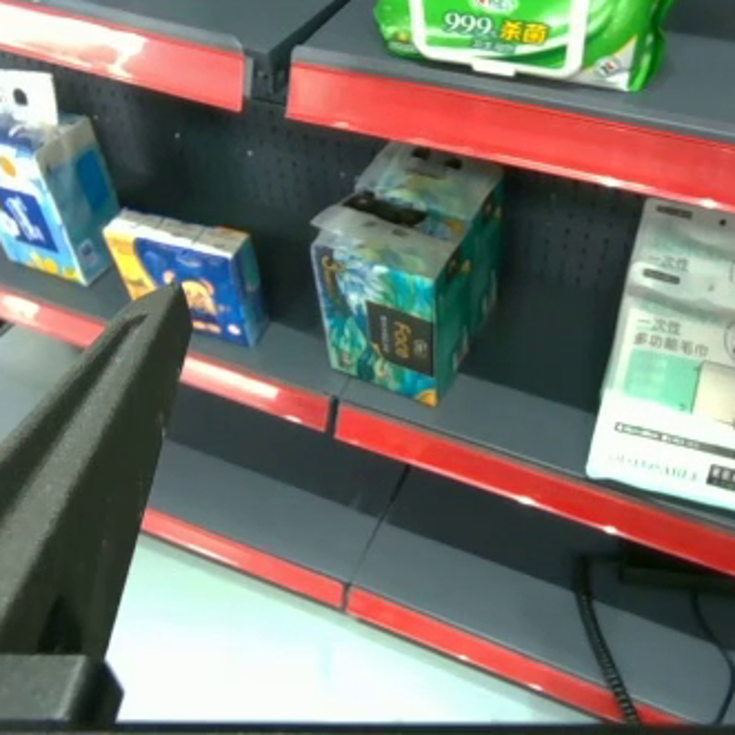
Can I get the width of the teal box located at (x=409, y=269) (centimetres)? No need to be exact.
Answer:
Around 14 cm, I'd say.
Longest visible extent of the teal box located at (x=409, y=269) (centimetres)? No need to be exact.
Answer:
close to 20 cm
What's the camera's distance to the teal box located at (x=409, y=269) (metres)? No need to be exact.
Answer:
About 0.65 m.
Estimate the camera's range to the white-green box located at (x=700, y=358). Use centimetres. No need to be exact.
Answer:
It's 70 cm away.
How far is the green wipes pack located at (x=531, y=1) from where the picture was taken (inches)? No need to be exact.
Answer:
17 in or so.
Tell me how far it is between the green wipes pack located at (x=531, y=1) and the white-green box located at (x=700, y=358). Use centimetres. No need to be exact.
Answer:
Best guess: 40 cm.
